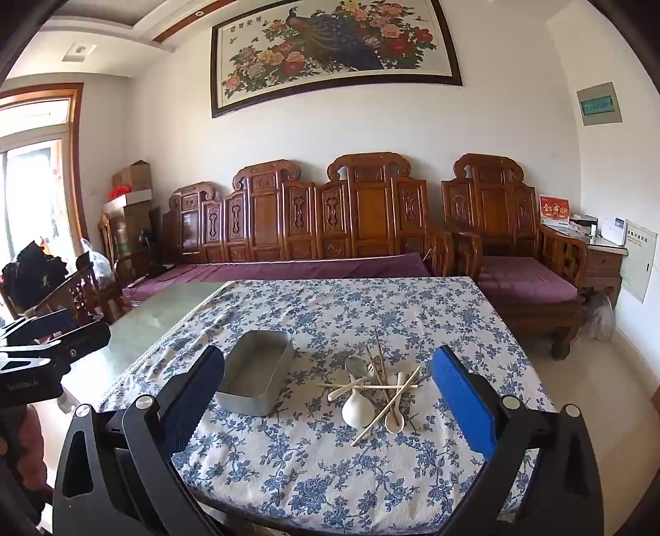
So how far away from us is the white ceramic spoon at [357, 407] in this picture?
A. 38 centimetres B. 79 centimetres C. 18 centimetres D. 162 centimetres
A
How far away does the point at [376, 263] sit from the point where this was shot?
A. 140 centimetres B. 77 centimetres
A
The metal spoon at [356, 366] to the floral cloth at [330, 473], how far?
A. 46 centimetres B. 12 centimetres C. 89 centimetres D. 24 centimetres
D
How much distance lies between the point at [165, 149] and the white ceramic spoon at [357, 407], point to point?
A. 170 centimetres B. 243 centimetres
B
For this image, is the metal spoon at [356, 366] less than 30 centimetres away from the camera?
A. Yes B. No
B
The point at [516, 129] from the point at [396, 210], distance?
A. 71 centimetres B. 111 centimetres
B
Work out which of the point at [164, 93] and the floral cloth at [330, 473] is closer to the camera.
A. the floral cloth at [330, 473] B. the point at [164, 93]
A
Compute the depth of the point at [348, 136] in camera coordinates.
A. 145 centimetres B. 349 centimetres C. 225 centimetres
A
